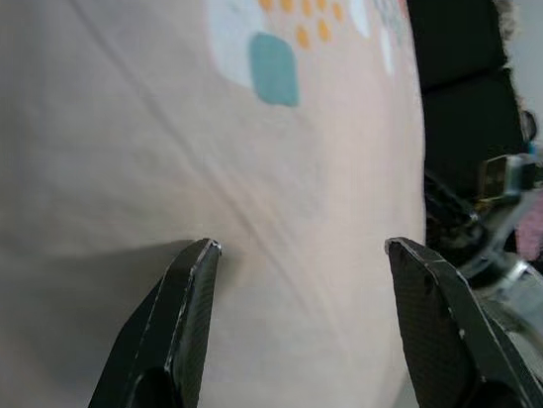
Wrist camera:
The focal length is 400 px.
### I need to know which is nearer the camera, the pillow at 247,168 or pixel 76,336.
pixel 76,336

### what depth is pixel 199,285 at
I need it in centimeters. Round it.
Pixel 199,285 sits about 9 centimeters away.

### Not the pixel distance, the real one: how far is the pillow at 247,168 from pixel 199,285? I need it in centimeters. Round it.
It comes to 4 centimeters.

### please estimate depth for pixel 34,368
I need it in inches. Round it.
Roughly 3 inches.

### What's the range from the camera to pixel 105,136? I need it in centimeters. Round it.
9 centimeters, roughly.

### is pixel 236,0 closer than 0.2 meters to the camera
Yes

